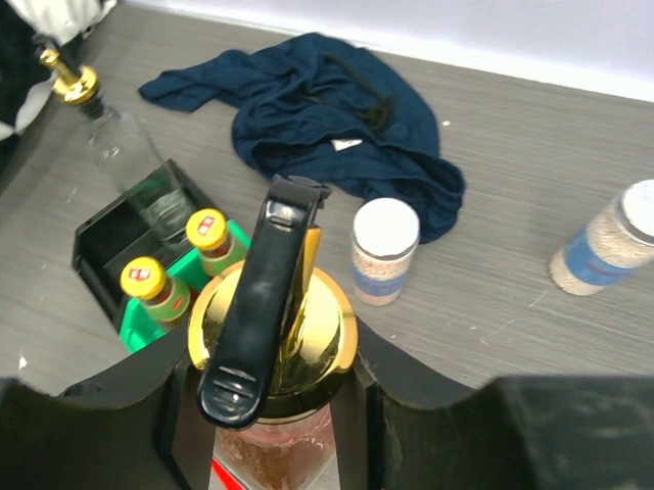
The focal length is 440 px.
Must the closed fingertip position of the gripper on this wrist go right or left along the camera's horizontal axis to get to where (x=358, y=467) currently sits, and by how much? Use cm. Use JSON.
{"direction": "right", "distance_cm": 2.4}

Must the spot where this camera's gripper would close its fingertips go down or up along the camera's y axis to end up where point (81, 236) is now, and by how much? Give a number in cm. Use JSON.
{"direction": "up", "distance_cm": 3.0}

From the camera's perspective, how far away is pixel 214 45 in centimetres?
71.0

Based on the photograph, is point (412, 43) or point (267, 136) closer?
point (267, 136)

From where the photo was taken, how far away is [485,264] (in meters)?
0.54

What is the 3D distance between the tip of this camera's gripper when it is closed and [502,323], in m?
0.42

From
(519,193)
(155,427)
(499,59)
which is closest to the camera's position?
(155,427)

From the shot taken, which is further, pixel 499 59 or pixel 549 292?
pixel 499 59

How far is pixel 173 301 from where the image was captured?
370mm

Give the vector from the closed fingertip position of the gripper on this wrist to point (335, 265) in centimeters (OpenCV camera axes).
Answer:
(2.8, 0.6, 39.3)

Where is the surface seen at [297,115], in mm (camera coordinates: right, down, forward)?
(-40, -171, 588)

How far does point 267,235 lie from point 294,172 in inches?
19.11

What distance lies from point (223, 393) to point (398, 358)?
36mm

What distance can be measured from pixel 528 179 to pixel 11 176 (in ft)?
2.39

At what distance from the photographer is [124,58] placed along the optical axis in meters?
0.71

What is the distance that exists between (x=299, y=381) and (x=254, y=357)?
0.068ft

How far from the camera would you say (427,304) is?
51.8 cm

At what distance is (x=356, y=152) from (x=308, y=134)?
7.0cm

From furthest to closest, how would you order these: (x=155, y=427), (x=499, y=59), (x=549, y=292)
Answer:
(x=499, y=59) > (x=549, y=292) > (x=155, y=427)

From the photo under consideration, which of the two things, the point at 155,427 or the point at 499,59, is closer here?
the point at 155,427

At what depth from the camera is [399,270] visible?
0.42 m

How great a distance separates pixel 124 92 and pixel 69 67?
1.326 feet

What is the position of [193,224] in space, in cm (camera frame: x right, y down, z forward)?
(-11.0, -1.7, 35.5)

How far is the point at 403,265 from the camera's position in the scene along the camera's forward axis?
415 millimetres

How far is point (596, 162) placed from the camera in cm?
58.6

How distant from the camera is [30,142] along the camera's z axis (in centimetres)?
64.5

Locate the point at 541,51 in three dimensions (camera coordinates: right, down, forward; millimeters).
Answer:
(288, -263, 631)
